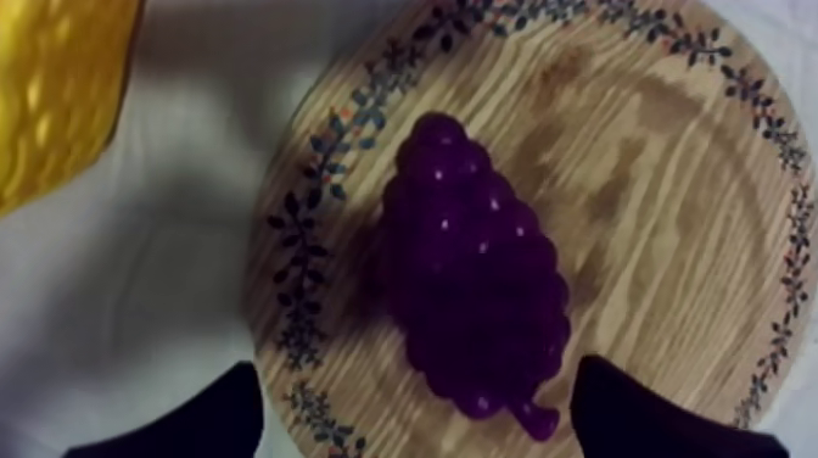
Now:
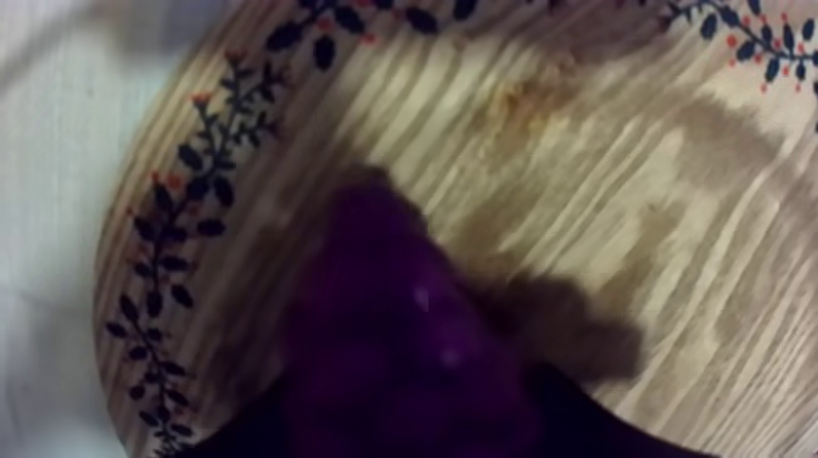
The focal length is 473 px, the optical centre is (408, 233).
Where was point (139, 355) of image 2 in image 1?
[291, 243]
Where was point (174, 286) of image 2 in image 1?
[333, 185]
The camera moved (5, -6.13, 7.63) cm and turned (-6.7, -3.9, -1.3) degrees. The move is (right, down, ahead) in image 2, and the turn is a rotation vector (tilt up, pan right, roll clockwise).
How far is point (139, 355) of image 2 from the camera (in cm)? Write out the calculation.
Match in image 1: (291, 243)
Lens distortion: too large to triangulate
Depth by eye ~ 13.6 cm
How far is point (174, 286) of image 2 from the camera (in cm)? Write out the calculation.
Match in image 1: (333, 185)
Lens distortion: too large to triangulate
Depth by eye ~ 12.9 cm
